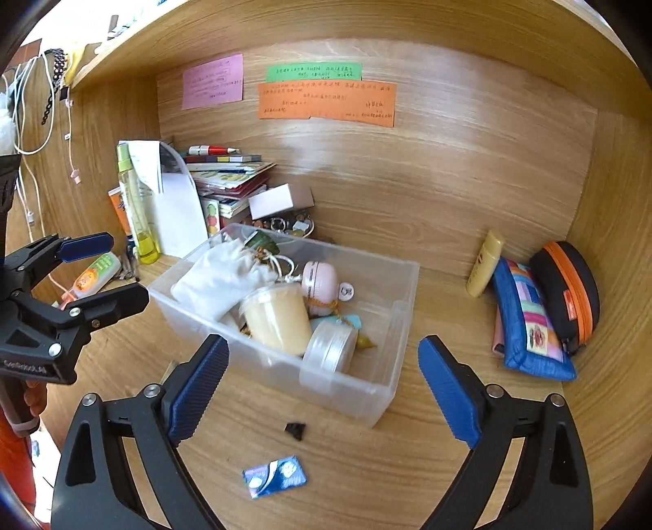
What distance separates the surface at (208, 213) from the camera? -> about 33.1 cm
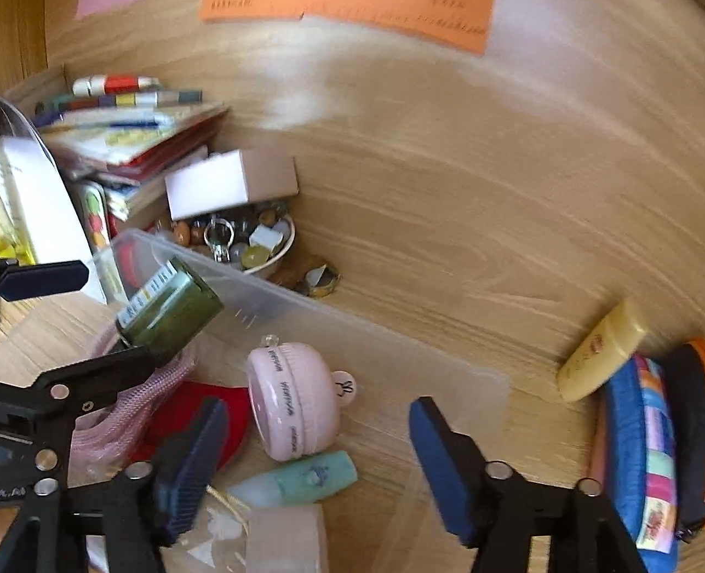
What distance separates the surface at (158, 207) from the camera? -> about 21.4 cm
